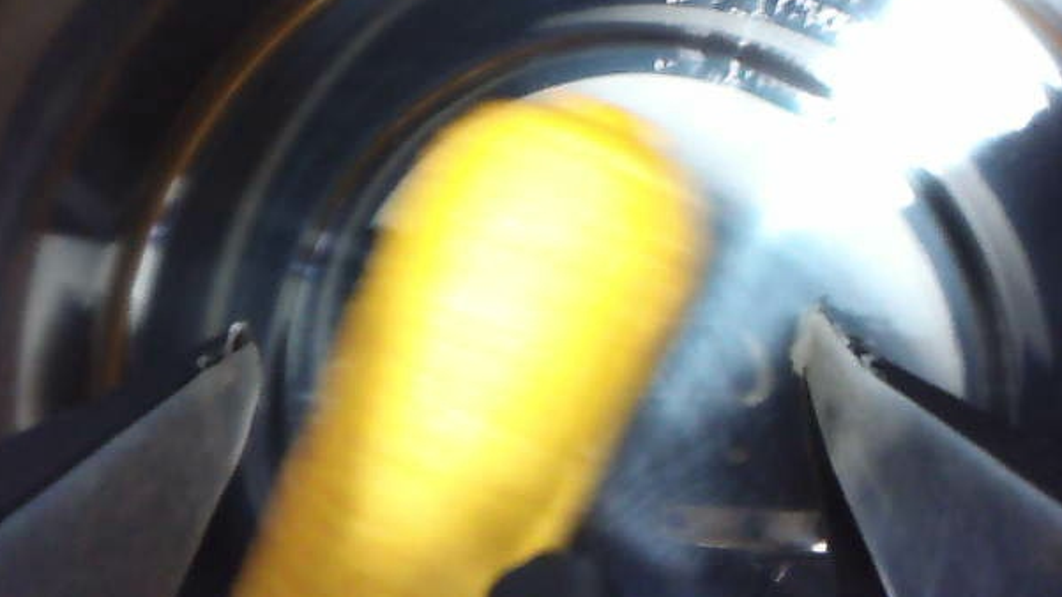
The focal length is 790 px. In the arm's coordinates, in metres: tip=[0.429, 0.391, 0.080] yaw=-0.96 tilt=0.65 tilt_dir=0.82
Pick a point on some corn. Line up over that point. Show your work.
Corn: pixel (490, 394)
Spot straight below the gripper: (538, 348)
Error right in the picture ≈ -0.004 m
Error up in the picture ≈ -0.009 m
Picture right, in the arm's axes = (cos(yaw), sin(yaw)) = (cos(-0.96), sin(-0.96)) = (0.574, -0.819)
Picture up, in the arm's axes = (-sin(yaw), cos(yaw)) = (0.819, 0.574)
Move = error right · picture right + error up · picture up = -0.004 · (0.574, -0.819) + (-0.009) · (0.819, 0.574) = (-0.010, -0.002) m
Target = tip + move = (0.429, 0.391) + (-0.010, -0.002) = (0.419, 0.389) m
Length of the move = √((-0.010)² + (-0.002)²) = 0.010 m
Lined up before moving (within 0.02 m)? 0.010 < 0.02, so yes
